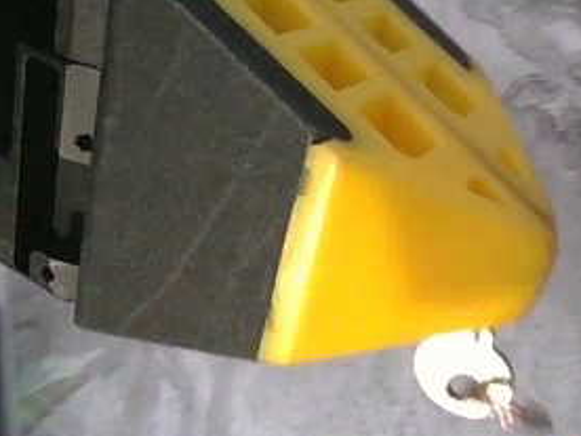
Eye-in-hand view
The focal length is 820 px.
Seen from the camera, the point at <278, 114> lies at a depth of four inches.
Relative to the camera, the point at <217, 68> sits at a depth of four inches.
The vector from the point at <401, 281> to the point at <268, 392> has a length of nine inches.
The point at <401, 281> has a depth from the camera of four inches.
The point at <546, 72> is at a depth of fourteen inches.
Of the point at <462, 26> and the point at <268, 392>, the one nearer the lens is the point at <268, 392>.
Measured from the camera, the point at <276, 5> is five inches away.
